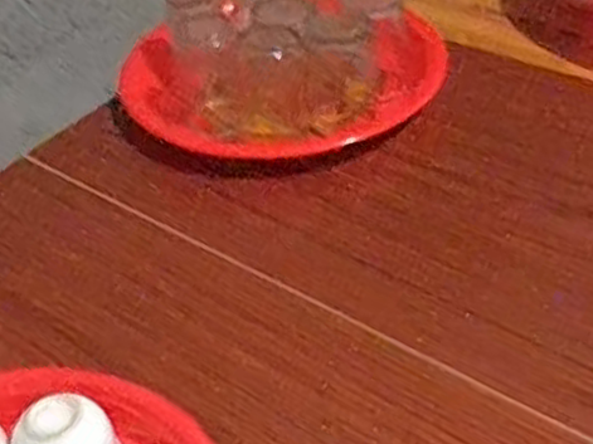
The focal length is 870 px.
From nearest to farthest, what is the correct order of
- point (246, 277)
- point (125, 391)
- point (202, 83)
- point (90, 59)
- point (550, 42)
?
point (125, 391) → point (246, 277) → point (202, 83) → point (550, 42) → point (90, 59)

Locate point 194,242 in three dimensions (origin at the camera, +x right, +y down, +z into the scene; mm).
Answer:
(-71, 14, 608)

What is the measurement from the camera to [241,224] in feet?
2.019

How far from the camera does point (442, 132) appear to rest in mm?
665

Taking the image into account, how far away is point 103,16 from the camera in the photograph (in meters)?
0.939

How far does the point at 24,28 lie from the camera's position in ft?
2.881

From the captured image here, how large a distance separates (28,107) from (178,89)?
261 millimetres

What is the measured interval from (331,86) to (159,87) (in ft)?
0.477

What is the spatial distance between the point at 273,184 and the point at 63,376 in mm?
221

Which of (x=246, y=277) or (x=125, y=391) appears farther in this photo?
(x=246, y=277)

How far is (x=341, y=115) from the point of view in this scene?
68.2 cm

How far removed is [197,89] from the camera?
0.720m

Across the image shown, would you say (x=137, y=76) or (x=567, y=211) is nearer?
(x=567, y=211)

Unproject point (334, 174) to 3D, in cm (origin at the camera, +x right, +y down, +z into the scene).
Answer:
(2.8, -3.5, 63.4)

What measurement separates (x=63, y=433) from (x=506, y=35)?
607 mm

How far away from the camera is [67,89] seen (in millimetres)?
930

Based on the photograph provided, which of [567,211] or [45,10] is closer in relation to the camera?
[567,211]

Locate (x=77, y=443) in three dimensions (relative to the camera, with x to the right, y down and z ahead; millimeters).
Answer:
(-108, 109, 427)

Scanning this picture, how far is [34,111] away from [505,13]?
0.495 m

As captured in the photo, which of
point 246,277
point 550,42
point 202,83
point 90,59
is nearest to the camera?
point 246,277

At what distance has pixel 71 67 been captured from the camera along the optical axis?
3.040 ft

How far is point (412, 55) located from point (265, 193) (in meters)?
0.178

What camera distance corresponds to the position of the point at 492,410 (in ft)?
1.702
